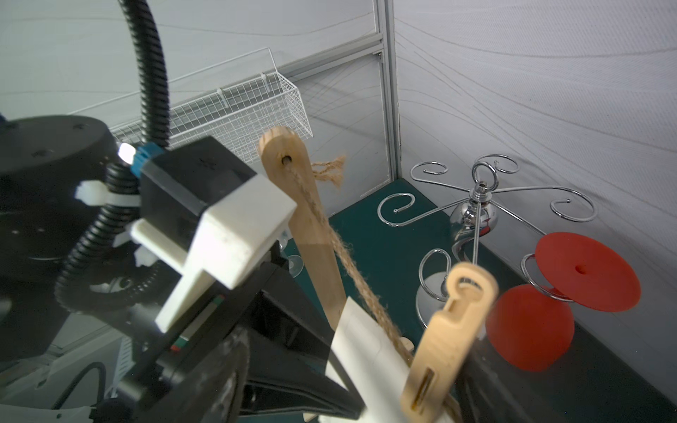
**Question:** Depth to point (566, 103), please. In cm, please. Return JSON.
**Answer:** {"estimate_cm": 31.7}

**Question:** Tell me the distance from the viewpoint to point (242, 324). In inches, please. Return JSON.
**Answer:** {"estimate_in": 5.0}

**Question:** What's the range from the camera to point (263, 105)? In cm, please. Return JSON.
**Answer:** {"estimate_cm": 49.6}

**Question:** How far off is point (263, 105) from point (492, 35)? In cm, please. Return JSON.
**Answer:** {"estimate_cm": 42.0}

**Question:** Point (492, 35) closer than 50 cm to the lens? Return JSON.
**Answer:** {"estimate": true}

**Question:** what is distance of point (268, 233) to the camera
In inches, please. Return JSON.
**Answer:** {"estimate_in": 3.5}

